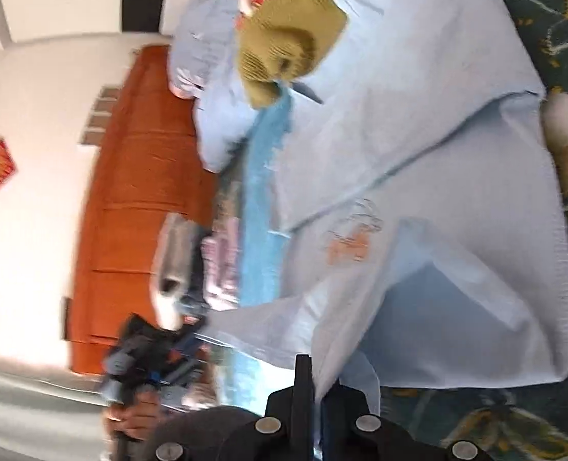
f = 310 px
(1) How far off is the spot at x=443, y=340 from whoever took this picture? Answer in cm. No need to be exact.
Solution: The spot at x=443, y=340 sits about 12 centimetres away.
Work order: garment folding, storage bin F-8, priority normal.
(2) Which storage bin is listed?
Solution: The storage bin listed is F-8.
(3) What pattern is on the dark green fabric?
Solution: Yellowish floral or leafy designs
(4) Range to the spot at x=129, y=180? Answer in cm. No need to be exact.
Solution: Depth: 124 centimetres.
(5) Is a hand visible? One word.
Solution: Yes
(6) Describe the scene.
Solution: A gripper is pulling up part of a pale grey-blue garment spread on a bed with dark patterned bedding. A second gripper, held by a hand, is at the left, also near the raised fabric. Behind are an orange-brown headboard, folded clothes and a mustard-colored knitted item.
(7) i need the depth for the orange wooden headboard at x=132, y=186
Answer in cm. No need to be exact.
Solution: Approximately 123 centimetres.
